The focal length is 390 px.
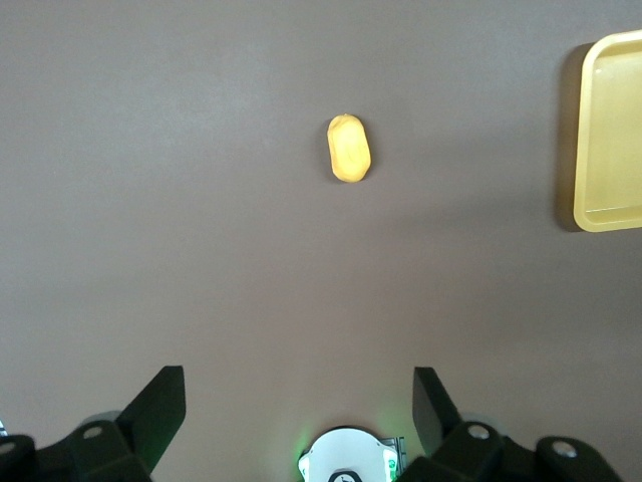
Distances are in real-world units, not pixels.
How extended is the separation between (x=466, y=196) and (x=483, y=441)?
516 mm

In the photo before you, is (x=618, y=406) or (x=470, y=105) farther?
(x=618, y=406)

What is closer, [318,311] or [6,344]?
[318,311]

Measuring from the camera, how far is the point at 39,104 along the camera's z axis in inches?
22.30

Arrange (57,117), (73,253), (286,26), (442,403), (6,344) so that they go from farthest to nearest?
1. (6,344)
2. (73,253)
3. (57,117)
4. (286,26)
5. (442,403)

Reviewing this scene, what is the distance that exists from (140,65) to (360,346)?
0.539 m

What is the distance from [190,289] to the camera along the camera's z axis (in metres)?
0.633

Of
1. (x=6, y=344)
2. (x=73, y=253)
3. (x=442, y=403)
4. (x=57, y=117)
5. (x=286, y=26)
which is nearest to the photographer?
(x=442, y=403)

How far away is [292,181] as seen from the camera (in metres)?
0.580

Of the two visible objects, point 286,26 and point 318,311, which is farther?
point 318,311

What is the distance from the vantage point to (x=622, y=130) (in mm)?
537

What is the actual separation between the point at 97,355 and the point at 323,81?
59.3 centimetres

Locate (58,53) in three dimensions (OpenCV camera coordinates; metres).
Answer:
(-0.376, -0.271, 0.547)

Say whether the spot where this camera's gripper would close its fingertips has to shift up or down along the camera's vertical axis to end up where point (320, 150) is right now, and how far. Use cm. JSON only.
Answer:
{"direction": "up", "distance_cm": 20.1}

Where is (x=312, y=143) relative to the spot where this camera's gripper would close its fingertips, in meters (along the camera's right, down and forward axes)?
(-0.007, -0.210, 0.400)

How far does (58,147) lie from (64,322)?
0.296 m

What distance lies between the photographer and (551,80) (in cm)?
52.6

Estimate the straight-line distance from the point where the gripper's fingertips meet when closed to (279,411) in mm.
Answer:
573

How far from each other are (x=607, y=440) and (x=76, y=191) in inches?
38.10

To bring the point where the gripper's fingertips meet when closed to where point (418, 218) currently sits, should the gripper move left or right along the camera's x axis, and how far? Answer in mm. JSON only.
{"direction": "right", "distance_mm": 152}

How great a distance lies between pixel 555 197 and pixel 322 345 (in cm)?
42.4

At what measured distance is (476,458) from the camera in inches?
3.71

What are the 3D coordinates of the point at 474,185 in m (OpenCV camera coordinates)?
(0.221, -0.088, 0.567)

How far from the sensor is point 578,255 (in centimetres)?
58.5

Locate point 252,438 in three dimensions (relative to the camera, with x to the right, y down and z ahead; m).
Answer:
(-0.130, 0.350, 0.702)

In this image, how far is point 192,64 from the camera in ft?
1.781

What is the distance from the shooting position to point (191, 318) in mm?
647
